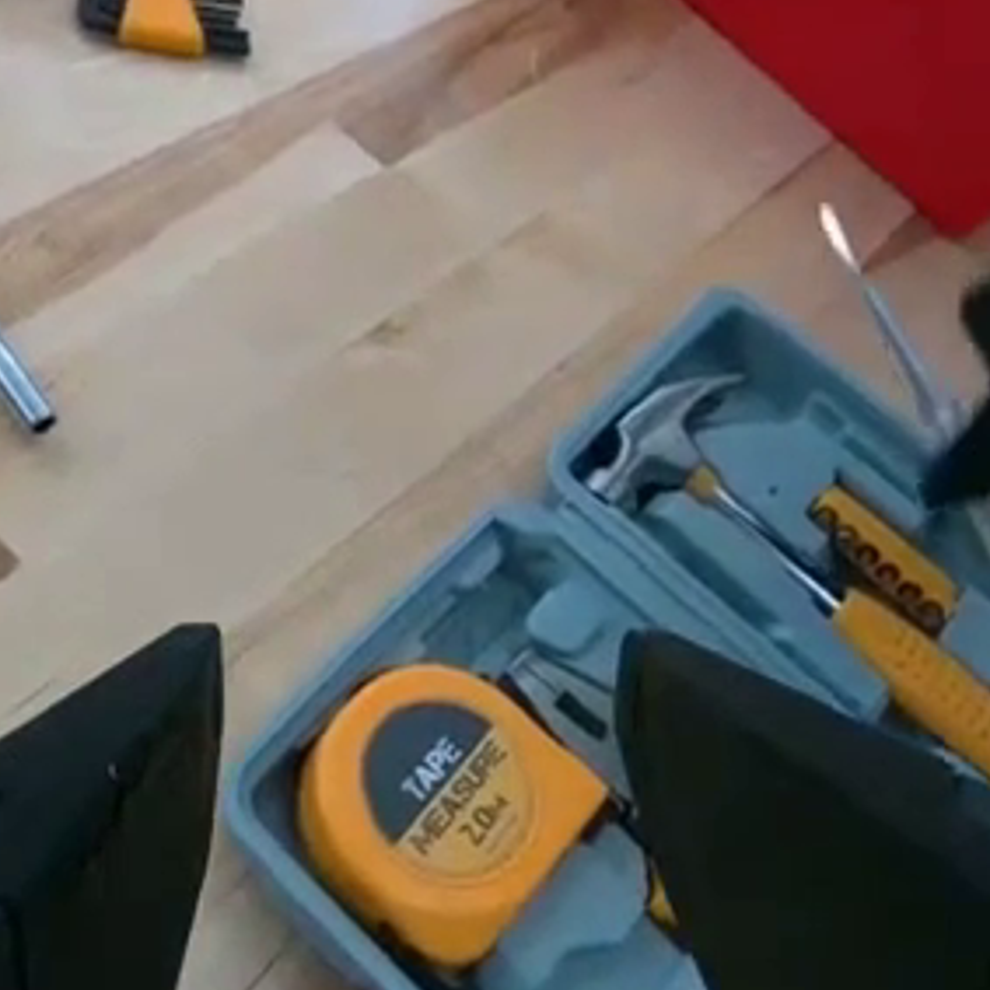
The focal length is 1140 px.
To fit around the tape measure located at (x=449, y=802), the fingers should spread 5.8 centimetres.
